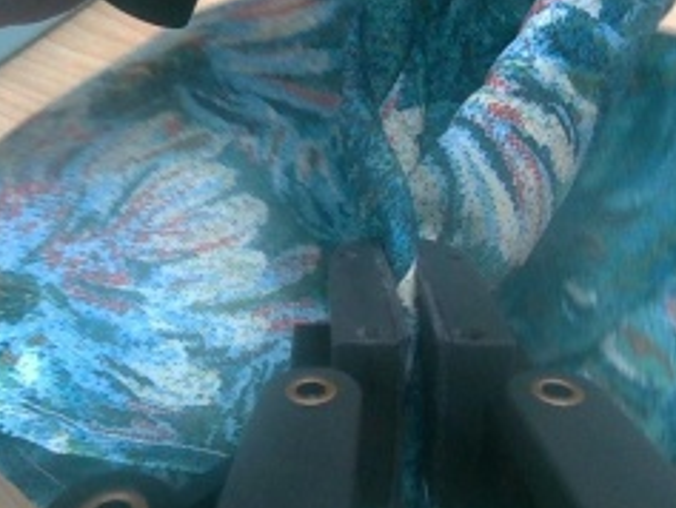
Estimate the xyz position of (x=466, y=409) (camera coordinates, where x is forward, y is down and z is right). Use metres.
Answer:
(0.074, 0.019, 0.015)

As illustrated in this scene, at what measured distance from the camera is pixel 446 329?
75 millimetres

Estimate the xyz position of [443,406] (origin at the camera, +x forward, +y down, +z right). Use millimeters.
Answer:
(75, 18, 13)

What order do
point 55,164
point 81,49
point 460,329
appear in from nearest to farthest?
point 460,329
point 55,164
point 81,49

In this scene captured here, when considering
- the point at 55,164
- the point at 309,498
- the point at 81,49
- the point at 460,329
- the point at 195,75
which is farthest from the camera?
the point at 81,49

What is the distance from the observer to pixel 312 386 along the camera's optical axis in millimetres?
70

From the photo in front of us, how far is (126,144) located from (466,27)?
92 millimetres

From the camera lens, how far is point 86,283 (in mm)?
117

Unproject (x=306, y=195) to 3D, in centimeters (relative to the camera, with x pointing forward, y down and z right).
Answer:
(13.8, -1.3, -0.7)

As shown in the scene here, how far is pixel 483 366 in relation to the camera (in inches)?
2.88

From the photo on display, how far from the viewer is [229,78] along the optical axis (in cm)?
15.3

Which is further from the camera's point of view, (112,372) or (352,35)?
(352,35)

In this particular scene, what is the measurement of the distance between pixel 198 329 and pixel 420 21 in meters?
0.101

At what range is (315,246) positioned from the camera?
0.131 meters

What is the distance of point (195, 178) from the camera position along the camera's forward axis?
133mm

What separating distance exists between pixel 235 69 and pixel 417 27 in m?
0.049

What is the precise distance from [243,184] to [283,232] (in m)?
0.015

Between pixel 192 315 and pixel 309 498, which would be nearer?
pixel 309 498

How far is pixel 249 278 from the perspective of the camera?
12.4cm

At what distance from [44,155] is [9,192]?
0.011 meters

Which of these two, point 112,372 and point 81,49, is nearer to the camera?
point 112,372

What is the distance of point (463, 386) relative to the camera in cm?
7.4
